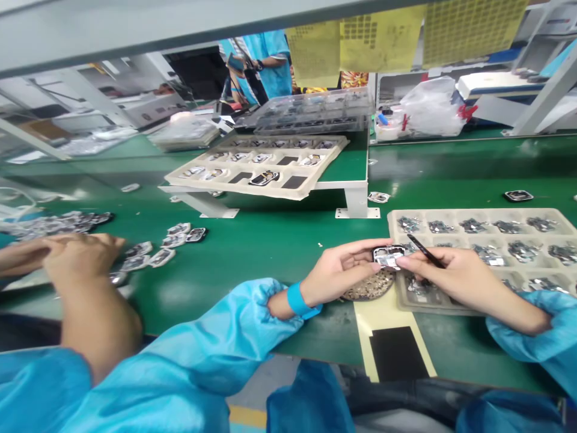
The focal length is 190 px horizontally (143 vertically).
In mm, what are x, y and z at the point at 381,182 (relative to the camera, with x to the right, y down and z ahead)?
(406, -201, 755)

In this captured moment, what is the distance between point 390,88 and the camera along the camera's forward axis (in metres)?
2.31

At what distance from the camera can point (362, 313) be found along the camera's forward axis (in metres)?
0.27

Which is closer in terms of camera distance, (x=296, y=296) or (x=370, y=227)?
(x=296, y=296)

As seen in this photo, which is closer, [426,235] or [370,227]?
[426,235]

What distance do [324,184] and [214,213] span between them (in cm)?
33.5

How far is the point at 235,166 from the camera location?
0.40 meters

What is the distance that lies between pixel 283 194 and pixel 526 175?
41.04 inches

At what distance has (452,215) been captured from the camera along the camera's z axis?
11.64 inches

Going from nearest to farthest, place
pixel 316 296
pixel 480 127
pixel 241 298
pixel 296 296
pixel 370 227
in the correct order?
pixel 316 296
pixel 296 296
pixel 241 298
pixel 370 227
pixel 480 127

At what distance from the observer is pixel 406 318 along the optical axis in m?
0.24

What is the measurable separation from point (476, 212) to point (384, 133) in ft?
1.54

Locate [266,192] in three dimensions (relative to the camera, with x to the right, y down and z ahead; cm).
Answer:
(-3.1, -5.0, 30.8)

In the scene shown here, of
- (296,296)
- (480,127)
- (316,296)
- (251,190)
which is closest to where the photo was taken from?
(316,296)

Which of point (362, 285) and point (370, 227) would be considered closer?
point (362, 285)

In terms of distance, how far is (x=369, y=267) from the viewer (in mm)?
210

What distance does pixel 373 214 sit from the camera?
0.38 m

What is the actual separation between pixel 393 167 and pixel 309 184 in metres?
0.59

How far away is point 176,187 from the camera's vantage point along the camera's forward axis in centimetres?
42.7

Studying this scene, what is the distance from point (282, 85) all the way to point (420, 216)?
1.41 m

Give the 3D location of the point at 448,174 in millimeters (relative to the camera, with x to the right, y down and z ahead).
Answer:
(678, -245, 659)

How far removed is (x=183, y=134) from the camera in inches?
37.00

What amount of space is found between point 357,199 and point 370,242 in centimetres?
13.0
